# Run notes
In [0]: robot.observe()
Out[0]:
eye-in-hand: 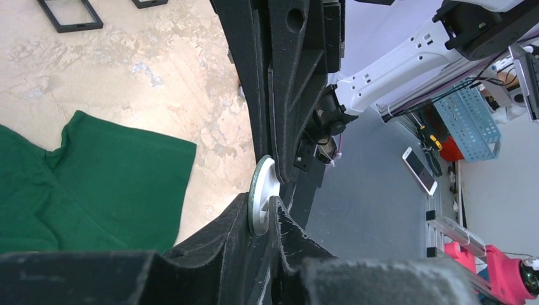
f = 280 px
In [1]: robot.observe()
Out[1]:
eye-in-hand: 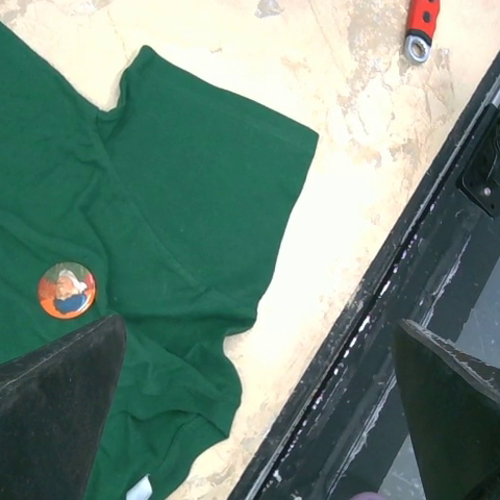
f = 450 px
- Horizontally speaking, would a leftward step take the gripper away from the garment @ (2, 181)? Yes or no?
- No.
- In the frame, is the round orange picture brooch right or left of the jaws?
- Left.
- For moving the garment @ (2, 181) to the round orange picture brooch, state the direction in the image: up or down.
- Down.
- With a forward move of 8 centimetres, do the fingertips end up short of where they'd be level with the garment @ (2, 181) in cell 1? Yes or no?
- Yes.
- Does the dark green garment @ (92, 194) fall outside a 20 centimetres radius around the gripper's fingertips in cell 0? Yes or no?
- Yes.
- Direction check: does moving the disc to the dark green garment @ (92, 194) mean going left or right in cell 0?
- Left.
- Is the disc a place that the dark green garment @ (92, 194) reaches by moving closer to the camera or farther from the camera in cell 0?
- Closer.
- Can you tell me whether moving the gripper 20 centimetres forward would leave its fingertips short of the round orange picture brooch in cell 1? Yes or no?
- No.
